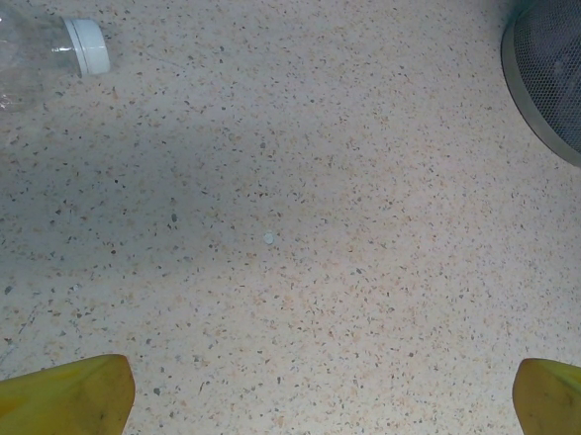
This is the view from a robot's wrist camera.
**Question:** Which edge of the photo, left or right, is the white-capped bottle near (40, 49) nearer to?
**Answer:** left

**Question:** After a left-right mirror of this image, would the part of the bin near (574, 89) sit in the left or right half?
**Answer:** left

**Question:** A gripper heading camera-left to come level with the white-capped bottle near (40, 49) halts here. Which error is this, overshot or stopped short?
**Answer:** stopped short

